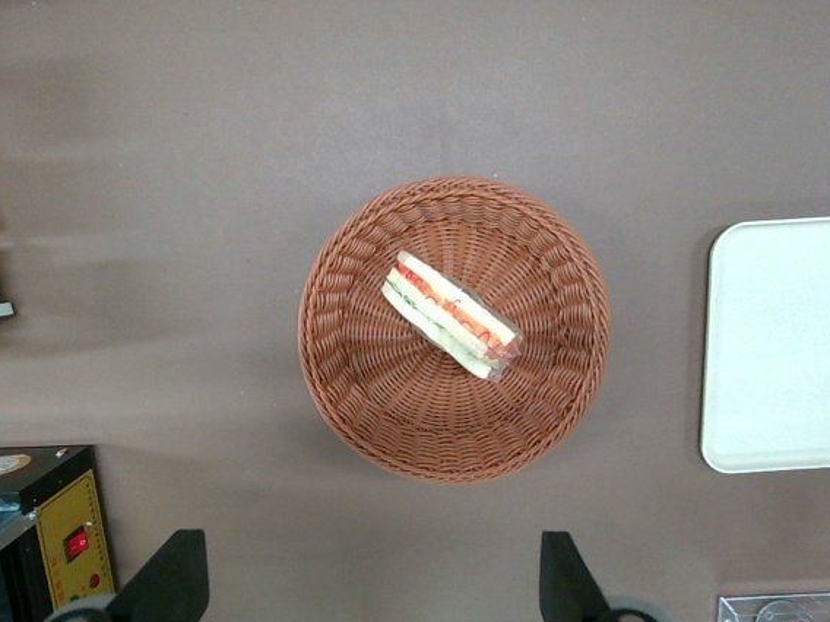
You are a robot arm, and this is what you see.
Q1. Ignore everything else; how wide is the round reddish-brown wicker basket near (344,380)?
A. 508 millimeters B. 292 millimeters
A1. B

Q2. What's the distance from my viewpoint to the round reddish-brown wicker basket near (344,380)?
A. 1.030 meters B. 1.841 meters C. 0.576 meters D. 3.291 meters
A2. C

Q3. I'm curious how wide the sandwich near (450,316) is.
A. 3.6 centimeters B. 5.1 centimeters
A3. B

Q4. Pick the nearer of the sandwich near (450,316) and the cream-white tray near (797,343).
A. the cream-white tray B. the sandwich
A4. B

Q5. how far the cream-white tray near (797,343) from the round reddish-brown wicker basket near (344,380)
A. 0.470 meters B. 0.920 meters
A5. A

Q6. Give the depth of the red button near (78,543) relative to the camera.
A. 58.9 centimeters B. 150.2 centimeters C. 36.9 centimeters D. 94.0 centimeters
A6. A

